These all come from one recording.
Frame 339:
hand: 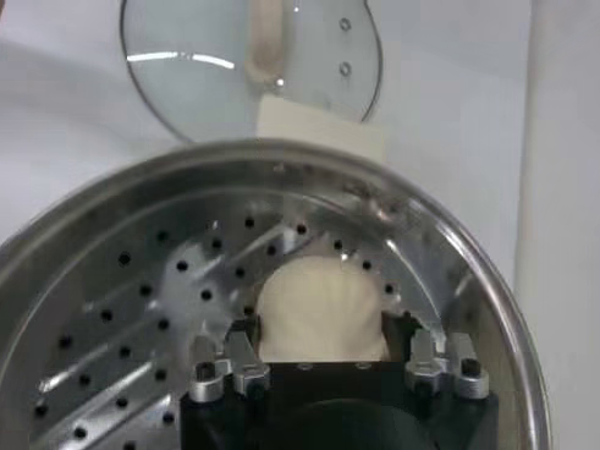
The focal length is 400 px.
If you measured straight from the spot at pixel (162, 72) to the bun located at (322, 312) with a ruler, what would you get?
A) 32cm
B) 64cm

A

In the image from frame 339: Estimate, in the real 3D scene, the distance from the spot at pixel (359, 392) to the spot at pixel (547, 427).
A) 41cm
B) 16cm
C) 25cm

B

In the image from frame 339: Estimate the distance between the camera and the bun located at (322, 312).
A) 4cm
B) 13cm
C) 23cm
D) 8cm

C

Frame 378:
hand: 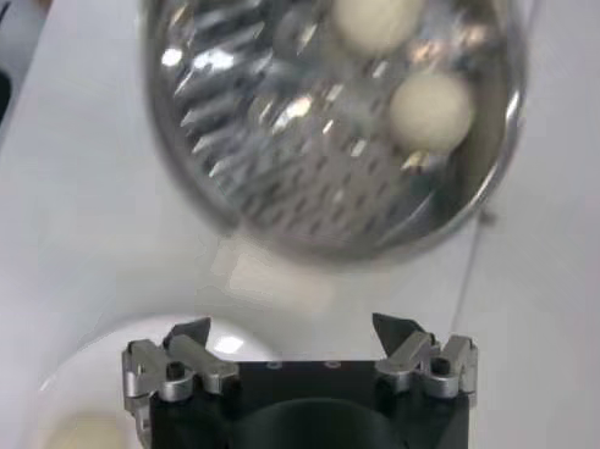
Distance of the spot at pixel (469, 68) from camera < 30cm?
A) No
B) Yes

A

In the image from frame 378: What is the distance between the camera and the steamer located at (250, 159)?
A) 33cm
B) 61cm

A

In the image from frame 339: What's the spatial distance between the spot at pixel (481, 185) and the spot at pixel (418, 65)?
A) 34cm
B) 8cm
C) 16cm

C

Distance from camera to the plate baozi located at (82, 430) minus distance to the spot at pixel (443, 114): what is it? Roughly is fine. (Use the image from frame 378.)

5cm

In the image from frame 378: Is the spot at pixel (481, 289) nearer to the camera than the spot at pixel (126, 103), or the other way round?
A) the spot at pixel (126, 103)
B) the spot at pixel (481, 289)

A

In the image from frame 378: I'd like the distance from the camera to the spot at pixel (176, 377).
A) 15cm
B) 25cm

A

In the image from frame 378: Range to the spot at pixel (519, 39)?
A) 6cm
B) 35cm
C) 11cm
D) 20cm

B

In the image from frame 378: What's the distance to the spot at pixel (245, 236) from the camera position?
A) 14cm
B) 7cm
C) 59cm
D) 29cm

D

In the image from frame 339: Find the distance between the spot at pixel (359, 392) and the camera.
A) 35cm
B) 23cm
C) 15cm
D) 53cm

C

